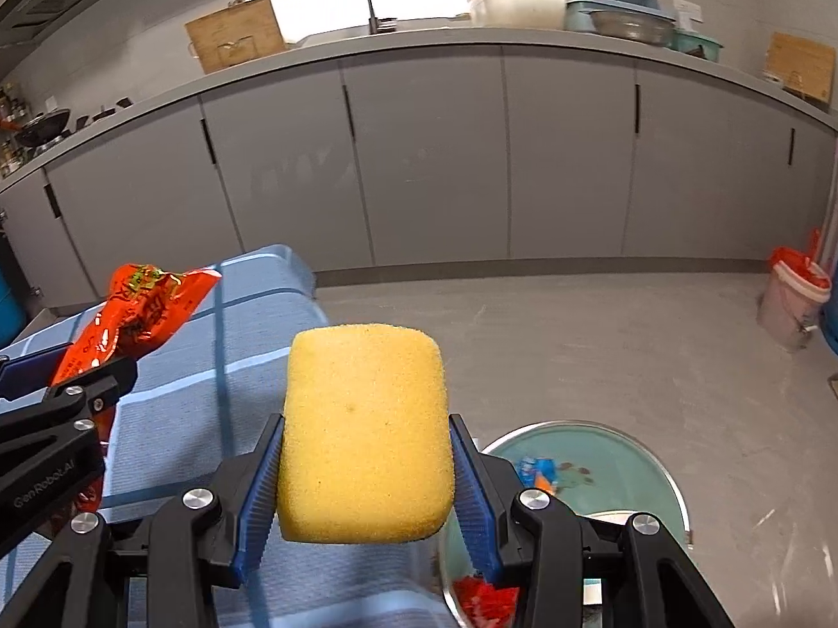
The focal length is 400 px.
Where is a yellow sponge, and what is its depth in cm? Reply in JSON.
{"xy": [366, 468], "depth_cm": 10.3}
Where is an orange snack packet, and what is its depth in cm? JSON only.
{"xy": [149, 303], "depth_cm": 17.4}
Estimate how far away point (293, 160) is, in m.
1.054
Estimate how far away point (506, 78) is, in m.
0.832
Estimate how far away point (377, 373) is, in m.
0.122
